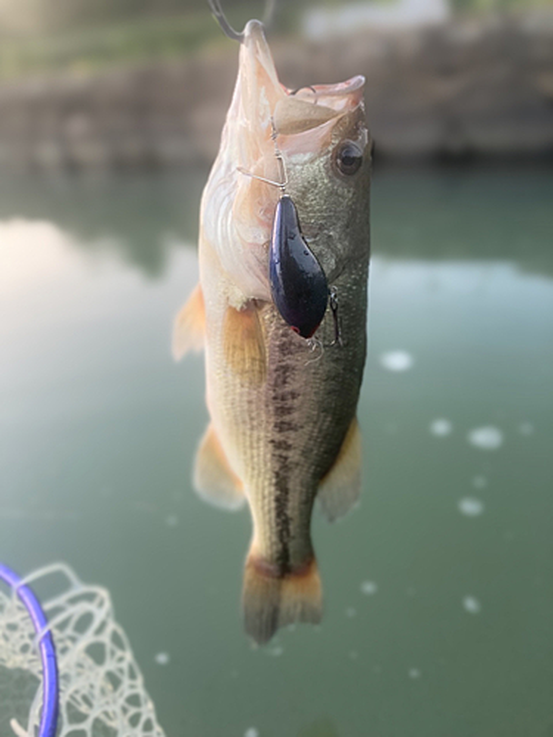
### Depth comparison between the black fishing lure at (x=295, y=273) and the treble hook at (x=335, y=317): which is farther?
The treble hook

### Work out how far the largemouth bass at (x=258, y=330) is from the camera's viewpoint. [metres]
~0.352 m

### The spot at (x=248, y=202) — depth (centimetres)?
~32.7 cm

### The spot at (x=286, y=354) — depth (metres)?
~0.356 m

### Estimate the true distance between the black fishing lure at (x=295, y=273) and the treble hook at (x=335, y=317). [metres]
~0.052 m

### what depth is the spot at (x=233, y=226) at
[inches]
~13.2 in

